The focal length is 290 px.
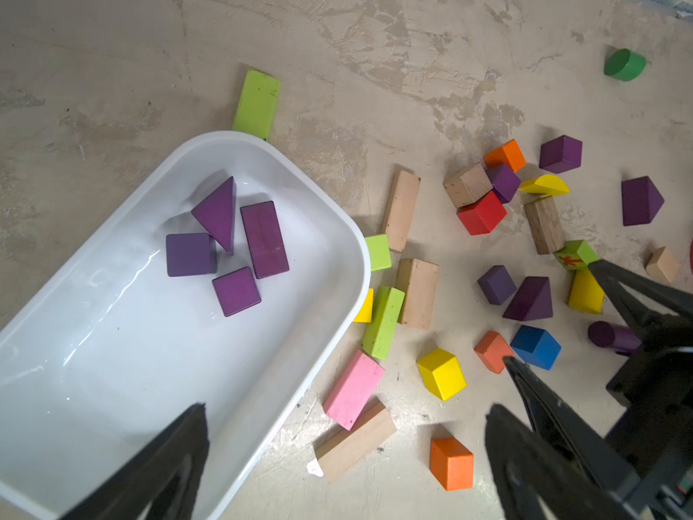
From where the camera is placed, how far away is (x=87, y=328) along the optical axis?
8.69 inches

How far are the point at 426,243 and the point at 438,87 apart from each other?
0.158 meters

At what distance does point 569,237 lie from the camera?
35.4cm

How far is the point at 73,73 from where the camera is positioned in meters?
0.225

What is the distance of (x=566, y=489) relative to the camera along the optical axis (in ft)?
0.207

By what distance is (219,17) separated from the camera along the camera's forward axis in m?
0.253

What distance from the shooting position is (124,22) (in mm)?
234

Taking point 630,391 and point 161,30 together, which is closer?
point 630,391

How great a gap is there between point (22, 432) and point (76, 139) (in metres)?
0.193

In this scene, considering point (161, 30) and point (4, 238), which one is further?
point (161, 30)

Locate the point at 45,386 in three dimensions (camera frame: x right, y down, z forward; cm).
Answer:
(-21.0, 8.3, 20.6)

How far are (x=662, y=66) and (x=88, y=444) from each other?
2.487 feet

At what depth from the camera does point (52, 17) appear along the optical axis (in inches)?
8.73

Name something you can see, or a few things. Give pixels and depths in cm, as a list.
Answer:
- floor [81,67]: 22.6 cm
- storage bin [103,360]: 22.5 cm

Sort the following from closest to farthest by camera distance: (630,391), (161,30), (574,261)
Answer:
(630,391) → (161,30) → (574,261)

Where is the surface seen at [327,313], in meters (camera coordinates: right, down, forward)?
(-0.017, 0.043, 0.251)

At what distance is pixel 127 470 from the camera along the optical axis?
68 mm

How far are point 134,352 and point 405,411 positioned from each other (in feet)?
0.803
